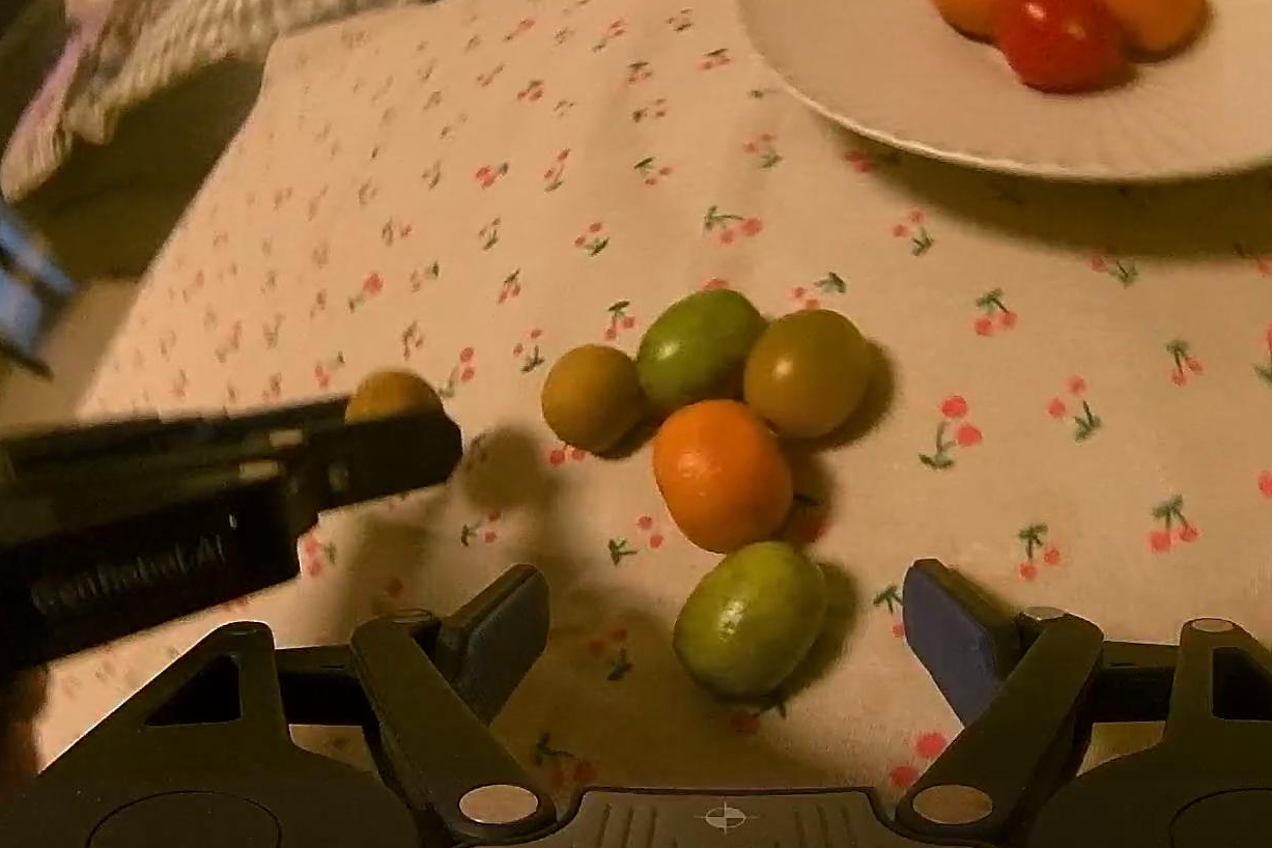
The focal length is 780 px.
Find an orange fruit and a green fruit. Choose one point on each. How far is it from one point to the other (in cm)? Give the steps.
Orange fruit: pixel (721, 475), depth ≈ 16.1 cm
Green fruit: pixel (751, 618), depth ≈ 14.8 cm
Difference across the image ≈ 2.8 cm
Depth difference = 16.1 − 14.8 = 1.3 cm
Total distance = √(difference across the image² + depth difference²) = √(2.8² + 1.3²) = 3.1 cm
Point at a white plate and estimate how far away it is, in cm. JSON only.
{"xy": [829, 17], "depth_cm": 22.5}
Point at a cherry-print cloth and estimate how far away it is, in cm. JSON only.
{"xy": [1091, 317], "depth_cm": 17.3}
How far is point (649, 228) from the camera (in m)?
0.235
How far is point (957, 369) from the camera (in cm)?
18.1
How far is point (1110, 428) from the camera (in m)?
0.160
